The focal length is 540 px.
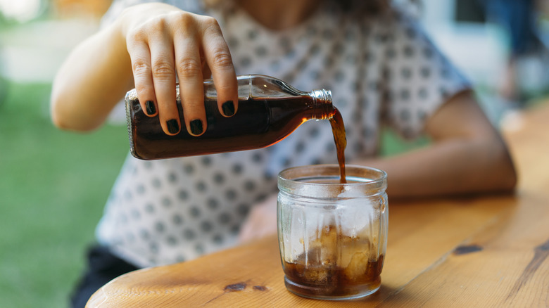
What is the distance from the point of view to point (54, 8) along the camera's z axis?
31.1 ft

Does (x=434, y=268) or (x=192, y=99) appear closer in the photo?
(x=192, y=99)

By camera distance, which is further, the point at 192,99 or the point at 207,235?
the point at 207,235

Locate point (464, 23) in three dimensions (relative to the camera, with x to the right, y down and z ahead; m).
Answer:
(2.46, -1.68, 6.95)

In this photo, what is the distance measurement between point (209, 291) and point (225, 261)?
0.34ft

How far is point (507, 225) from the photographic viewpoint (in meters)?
0.90

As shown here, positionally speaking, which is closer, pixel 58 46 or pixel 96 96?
pixel 96 96

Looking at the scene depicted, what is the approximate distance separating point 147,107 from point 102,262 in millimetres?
686

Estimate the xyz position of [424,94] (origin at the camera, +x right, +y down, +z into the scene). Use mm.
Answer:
(352, -140, 1267)

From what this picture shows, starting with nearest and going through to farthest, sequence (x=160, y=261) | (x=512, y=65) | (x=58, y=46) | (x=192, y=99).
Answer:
(x=192, y=99) < (x=160, y=261) < (x=512, y=65) < (x=58, y=46)

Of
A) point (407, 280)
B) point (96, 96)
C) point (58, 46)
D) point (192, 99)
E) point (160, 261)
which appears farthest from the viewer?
point (58, 46)

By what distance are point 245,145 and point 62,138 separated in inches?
146

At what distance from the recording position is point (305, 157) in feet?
4.19

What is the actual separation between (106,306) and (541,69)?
5580 mm

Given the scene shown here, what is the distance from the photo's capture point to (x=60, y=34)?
29.0 ft

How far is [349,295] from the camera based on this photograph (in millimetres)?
614

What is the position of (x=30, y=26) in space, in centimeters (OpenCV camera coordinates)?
(-448, -234, 988)

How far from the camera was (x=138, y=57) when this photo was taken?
23.6 inches

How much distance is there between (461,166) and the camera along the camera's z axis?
1.07 meters

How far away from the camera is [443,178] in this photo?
1.06 meters

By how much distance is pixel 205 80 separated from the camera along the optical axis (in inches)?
24.2

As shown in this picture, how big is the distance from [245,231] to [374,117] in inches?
19.4

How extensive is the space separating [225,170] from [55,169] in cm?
252
